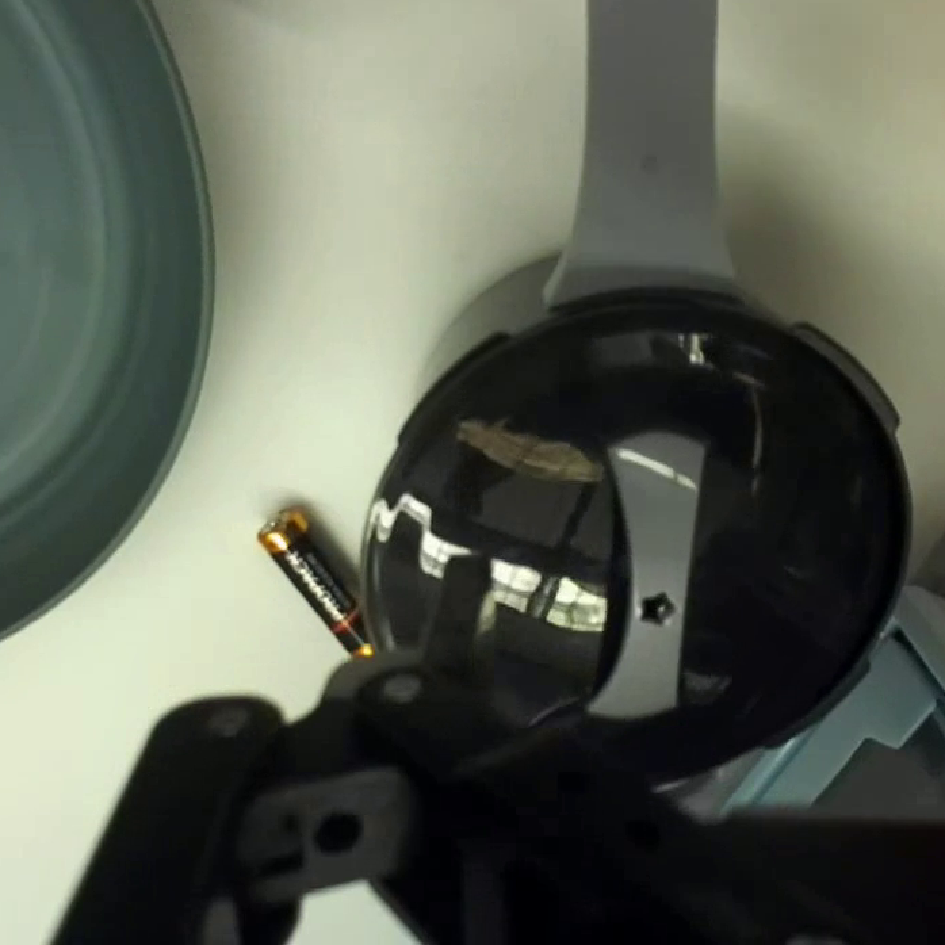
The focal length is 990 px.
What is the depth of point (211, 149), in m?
0.248
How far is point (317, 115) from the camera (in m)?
0.246
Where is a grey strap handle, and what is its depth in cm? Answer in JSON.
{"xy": [646, 225], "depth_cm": 18.2}
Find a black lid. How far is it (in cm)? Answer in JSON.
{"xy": [658, 405], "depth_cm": 17.9}
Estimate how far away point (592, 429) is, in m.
0.180
